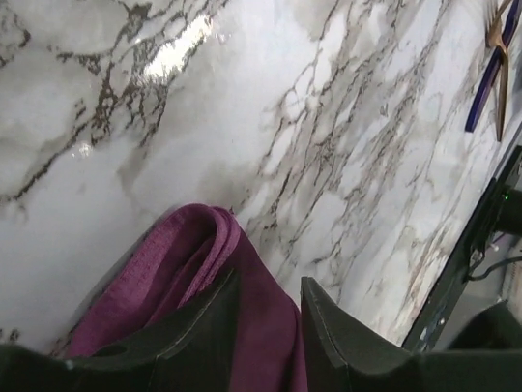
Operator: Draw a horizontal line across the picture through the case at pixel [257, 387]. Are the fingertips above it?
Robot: Yes.
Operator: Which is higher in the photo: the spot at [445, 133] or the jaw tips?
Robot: The spot at [445, 133].
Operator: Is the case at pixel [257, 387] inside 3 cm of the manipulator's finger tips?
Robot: No.
